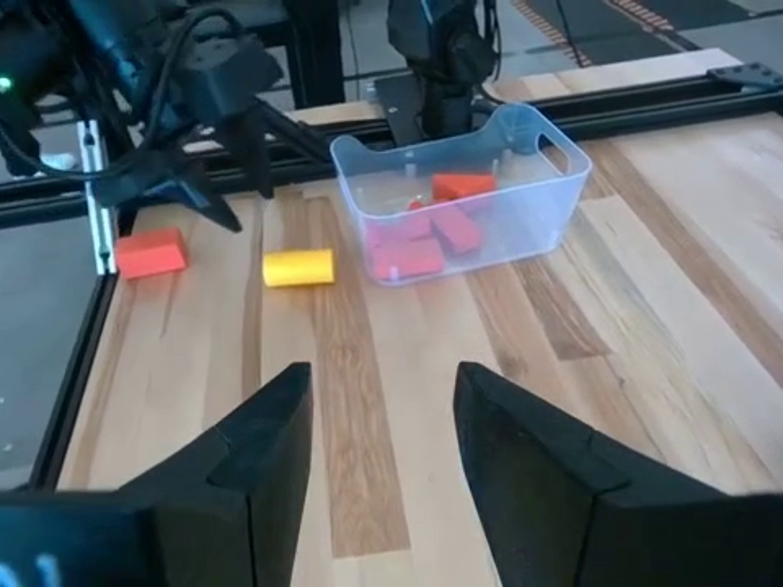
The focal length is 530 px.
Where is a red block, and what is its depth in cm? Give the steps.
Pixel: (149, 253)
Opposite edges: (116, 259), (185, 247)
Apparent size = sqrt((185 - 116)^2 + (259 - 247)^2) = 70 px
Real size: about 6.6 cm
Distance = focal length * real size / apparent size = 530 * 6.6 / 70 = 50.0 cm
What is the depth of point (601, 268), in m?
0.446
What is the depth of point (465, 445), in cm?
9.6
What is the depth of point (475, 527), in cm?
31.0
